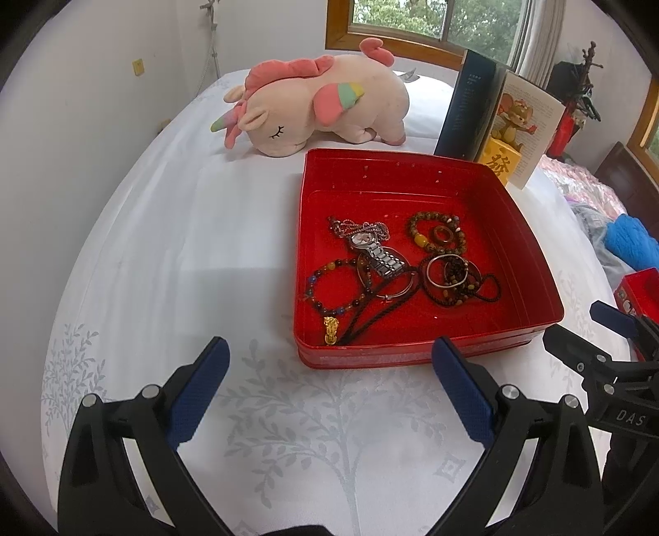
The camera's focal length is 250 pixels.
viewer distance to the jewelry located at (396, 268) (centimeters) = 23.8
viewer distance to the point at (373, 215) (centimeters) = 30.6
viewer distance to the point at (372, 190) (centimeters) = 32.4
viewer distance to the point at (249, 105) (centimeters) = 27.6
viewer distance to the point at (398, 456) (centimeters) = 16.4
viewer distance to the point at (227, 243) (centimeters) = 27.5
